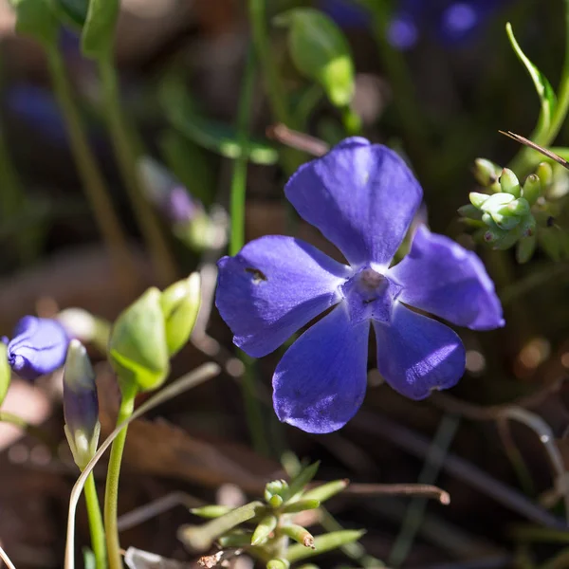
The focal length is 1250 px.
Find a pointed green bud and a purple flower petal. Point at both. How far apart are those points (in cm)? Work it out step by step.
Pointed green bud: at (81, 404), depth ≈ 13.5 cm
Purple flower petal: at (357, 199), depth ≈ 13.1 cm
Gap in the image plane ≈ 3.7 cm
Depth gap = 13.5 − 13.1 = 0.4 cm
Straight-line distance = √(gap in the image plane² + depth gap²) = √(3.7² + 0.4²) = 3.7 cm
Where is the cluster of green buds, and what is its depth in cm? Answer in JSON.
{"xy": [153, 334], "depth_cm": 12.5}
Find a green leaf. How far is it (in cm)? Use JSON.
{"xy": [539, 86], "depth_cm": 14.4}
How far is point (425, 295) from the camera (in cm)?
13.2
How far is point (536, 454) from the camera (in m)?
0.177
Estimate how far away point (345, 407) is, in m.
0.136
